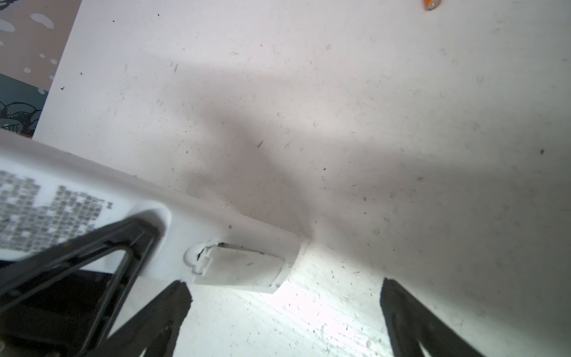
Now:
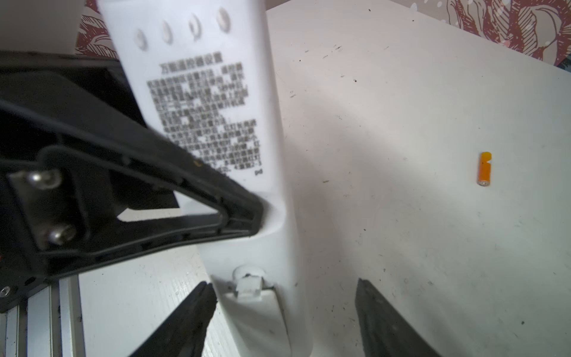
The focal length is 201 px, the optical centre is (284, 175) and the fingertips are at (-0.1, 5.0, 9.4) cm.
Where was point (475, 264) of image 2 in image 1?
[462, 120]
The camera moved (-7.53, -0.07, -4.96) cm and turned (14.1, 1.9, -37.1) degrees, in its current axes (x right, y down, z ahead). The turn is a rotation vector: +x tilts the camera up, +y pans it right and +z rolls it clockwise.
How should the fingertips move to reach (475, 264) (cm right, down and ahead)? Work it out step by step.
Same point in image 1: (462, 120)
Lens distortion: small
With the camera's turn undone = (462, 120) rotated by (-14.1, -1.9, 37.1) degrees = (438, 284)
Shift in x = 438 - 475 = -37 px
Pixels from centre = 438 - 284 = 154 px
Depth = (focal length · move right - pixels from centre · move ahead) / shift = (201 · (-7.53) - 154 · (-4.96)) / (-37) = (-1513.53 - (-763.84)) / (-37) = -749.69 / (-37) = 20.3 cm
Right of the camera ≈ 19.4 cm
Down from the camera ≈ 8.4 cm
Offset = (right, down, depth) - fingertips = (19.4, 8.4, 20.3) - (-0.1, 5.0, 9.4) = (19.5, 3.4, 10.9) cm
Between the fingers? no
